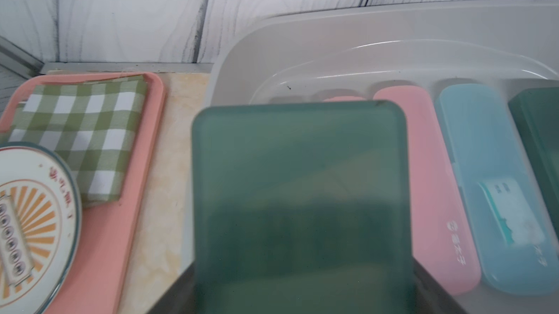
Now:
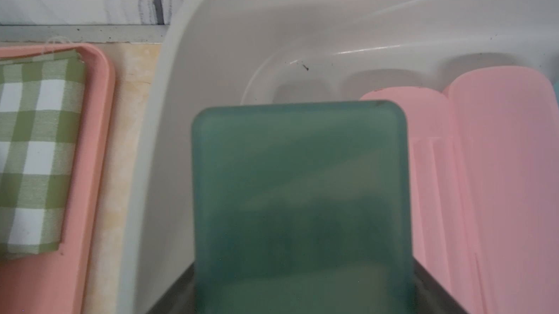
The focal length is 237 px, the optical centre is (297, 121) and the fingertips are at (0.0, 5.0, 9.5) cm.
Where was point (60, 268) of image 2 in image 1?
[119, 214]
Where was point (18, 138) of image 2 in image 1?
[99, 128]
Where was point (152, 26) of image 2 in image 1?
[188, 64]
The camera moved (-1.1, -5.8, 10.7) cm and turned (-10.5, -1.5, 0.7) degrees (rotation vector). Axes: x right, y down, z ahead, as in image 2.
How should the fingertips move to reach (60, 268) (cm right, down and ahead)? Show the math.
Same point in image 1: (119, 214)
Lens distortion: small
Without the rotation = (119, 214) rotated by (10.5, 1.5, -0.7) degrees = (138, 167)
Shift in y = 167 - 268 = -101 px
Pixels from centre = 167 - 121 = 46 px
Depth = (focal length × move down - pixels from centre × move ahead) / shift = (237 × (-5.8) - 46 × 10.7) / (-101) = (-1374.6 - 492.2) / (-101) = -1866.8 / (-101) = 18.5 cm
Right of the camera ≈ -18.6 cm
Down from the camera ≈ 10.8 cm
Offset = (right, down, depth) - fingertips = (-18.6, 10.8, 18.5) - (0.0, 5.0, 9.5) = (-18.6, 5.8, 9.0) cm
Between the fingers? no
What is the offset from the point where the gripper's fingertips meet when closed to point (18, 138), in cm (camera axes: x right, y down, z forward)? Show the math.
Same point in image 1: (99, 128)
Lens distortion: small
Without the rotation = (99, 128) rotated by (10.5, 1.5, -0.7) degrees = (107, 87)
Shift in x = 107 - 18 = 89 px
Pixels from centre = 107 - 297 = -190 px
Depth = (focal length × move right - pixels from centre × move ahead) / shift = (237 × (-1.1) - (-190) × 10.7) / 89 = (-260.7 - (-2033)) / 89 = 1772.3 / 89 = 19.9 cm
Right of the camera ≈ -23.5 cm
Down from the camera ≈ 1.2 cm
Offset = (right, down, depth) - fingertips = (-23.5, 1.2, 19.9) - (0.0, 5.0, 9.5) = (-23.5, -3.8, 10.4) cm
Between the fingers? no
